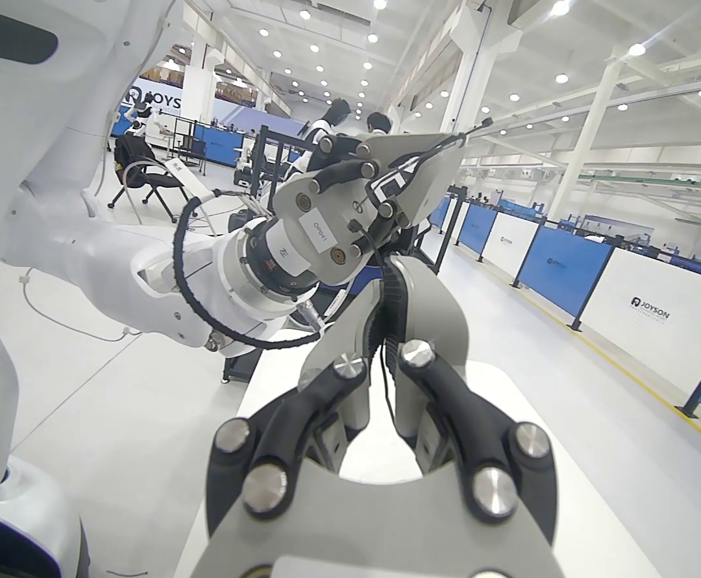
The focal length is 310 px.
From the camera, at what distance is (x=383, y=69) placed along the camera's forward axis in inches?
254.77

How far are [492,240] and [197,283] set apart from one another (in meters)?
5.570

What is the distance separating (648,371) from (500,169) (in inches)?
188.77

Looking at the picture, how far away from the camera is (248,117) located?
5.937 m

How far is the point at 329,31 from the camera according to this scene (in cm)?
576.0

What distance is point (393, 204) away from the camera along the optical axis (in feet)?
0.514

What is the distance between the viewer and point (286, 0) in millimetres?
5238

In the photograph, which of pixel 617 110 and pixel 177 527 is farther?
pixel 617 110

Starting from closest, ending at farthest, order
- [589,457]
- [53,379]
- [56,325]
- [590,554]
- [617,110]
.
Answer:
[590,554], [53,379], [56,325], [589,457], [617,110]

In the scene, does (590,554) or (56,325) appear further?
(56,325)

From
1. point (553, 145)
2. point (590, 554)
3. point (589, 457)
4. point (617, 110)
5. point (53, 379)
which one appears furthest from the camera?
point (553, 145)

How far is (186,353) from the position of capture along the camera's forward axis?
147.5 cm

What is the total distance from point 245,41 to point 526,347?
301.38 inches

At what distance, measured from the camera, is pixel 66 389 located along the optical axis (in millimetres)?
1108

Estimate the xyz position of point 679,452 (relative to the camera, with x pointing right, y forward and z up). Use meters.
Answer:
(2.232, 1.805, -1.127)

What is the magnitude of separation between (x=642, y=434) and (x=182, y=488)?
109.11 inches

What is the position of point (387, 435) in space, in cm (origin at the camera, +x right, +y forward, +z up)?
(6.4, 51.3, -24.1)

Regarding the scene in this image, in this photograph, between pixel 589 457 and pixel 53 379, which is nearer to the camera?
pixel 53 379

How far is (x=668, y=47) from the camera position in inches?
139.21

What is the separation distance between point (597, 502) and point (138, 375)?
4.930 ft

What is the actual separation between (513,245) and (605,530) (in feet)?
15.913

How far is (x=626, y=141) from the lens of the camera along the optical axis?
15.950 ft

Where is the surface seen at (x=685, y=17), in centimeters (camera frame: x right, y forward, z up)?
(432.4, 301.5, 350.9)
